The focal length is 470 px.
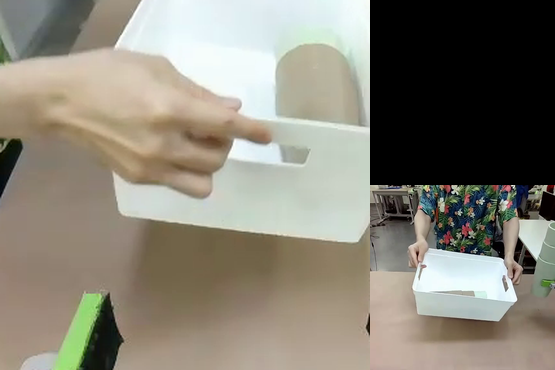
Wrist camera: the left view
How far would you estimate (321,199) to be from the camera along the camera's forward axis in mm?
380

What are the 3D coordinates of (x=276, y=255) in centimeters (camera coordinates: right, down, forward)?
(10.8, 8.4, 54.6)

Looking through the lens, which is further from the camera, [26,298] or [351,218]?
[26,298]

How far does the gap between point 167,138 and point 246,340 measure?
0.29 m

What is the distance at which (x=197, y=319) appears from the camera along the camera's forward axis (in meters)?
0.51

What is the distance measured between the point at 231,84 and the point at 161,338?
12.10 inches

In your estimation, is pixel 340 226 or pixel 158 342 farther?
pixel 158 342

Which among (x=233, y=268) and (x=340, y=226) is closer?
(x=340, y=226)

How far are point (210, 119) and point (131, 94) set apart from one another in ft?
0.16

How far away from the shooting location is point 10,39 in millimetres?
2120

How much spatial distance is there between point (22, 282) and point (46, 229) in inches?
3.13

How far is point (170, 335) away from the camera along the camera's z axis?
19.72 inches

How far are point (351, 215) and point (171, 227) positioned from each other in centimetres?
24.8

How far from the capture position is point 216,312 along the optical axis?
51.2 centimetres

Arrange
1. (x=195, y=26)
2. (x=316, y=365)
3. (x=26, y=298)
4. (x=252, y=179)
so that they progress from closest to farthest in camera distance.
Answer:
(x=252, y=179) → (x=316, y=365) → (x=26, y=298) → (x=195, y=26)

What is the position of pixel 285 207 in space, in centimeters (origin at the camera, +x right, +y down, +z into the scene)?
(8.5, 2.0, 39.4)

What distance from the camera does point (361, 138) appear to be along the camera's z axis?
1.052ft

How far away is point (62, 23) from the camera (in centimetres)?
247.1

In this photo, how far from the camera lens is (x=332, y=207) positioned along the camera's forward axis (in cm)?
38.7

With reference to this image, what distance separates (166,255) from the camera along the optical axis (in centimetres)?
56.0

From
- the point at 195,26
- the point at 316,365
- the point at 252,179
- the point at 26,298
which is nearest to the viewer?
the point at 252,179

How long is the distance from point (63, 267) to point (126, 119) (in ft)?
1.10

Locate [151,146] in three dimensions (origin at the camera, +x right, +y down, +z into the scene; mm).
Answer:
(-20, -23, 282)
